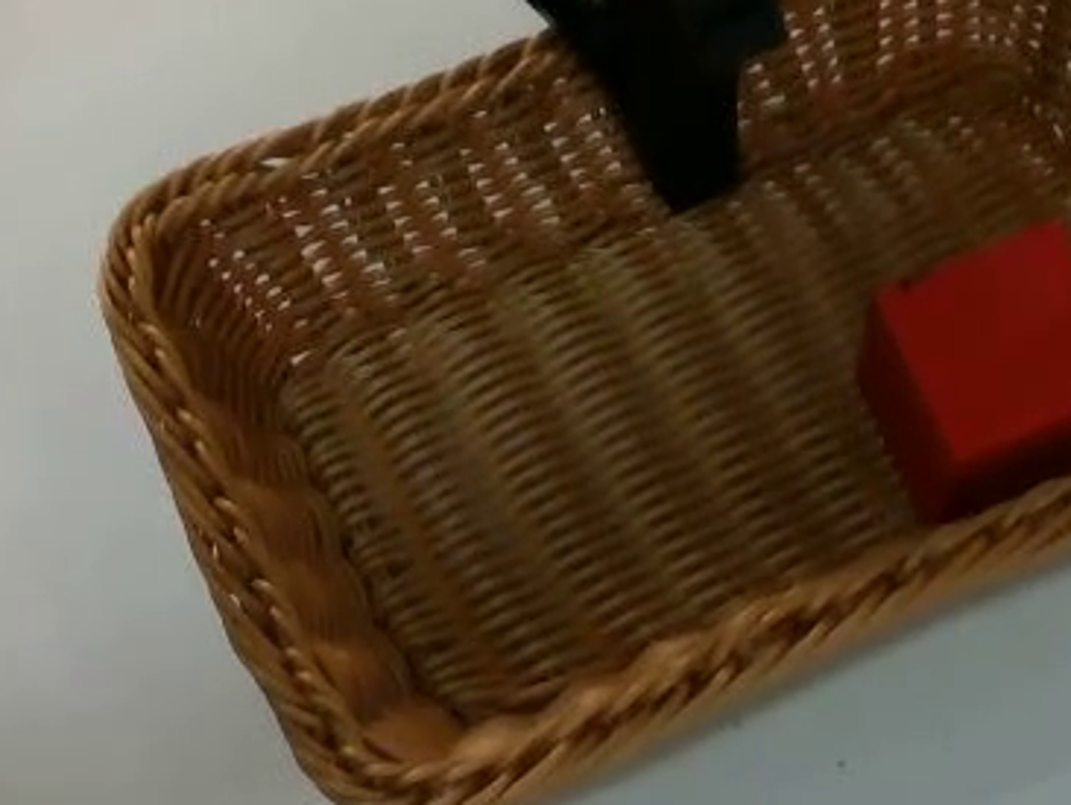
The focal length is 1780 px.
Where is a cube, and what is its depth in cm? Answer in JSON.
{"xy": [999, 358], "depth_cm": 43.1}
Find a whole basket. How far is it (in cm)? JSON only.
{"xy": [425, 744], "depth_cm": 42.7}
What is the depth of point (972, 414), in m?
0.426
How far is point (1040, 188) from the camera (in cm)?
51.5
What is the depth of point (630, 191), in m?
0.508
